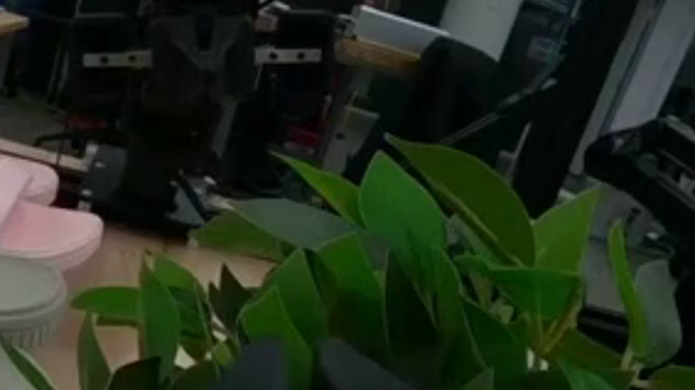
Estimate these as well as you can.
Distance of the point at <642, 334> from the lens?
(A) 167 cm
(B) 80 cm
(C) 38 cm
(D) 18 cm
(D)
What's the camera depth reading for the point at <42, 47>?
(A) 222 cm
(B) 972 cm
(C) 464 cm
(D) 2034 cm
(C)
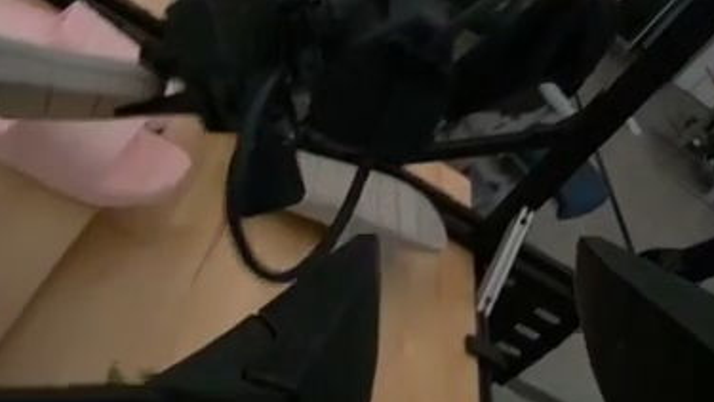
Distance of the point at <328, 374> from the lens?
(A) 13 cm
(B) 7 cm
(B)
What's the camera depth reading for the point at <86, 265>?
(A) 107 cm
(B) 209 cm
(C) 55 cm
(C)
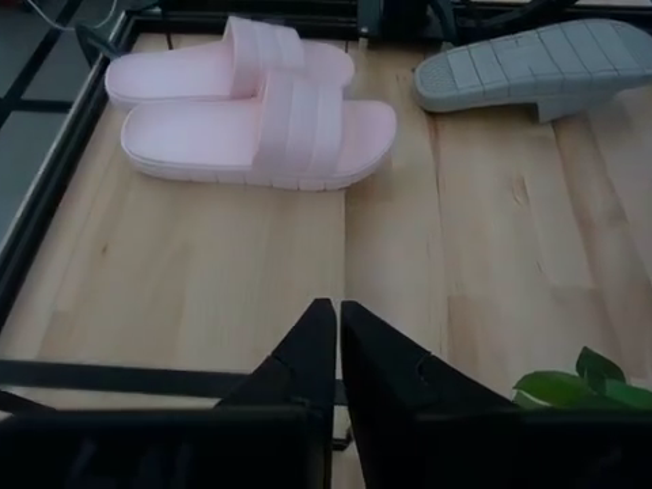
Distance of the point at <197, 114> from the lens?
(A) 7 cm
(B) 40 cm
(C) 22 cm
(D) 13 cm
(B)
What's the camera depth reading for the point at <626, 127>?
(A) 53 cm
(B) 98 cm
(A)
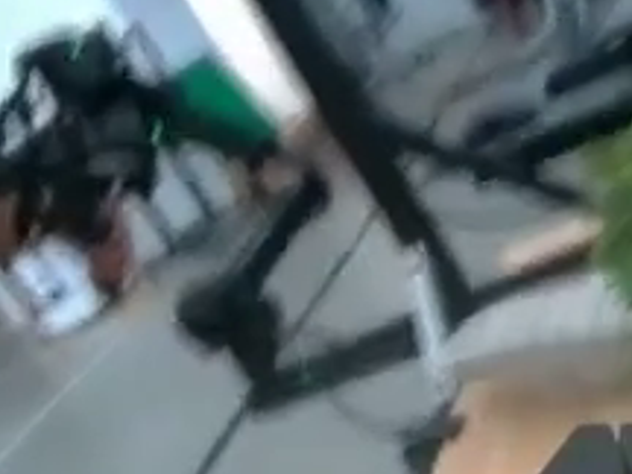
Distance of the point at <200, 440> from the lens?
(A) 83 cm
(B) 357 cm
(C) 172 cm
(B)
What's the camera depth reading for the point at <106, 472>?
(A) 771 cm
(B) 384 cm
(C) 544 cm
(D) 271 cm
(B)
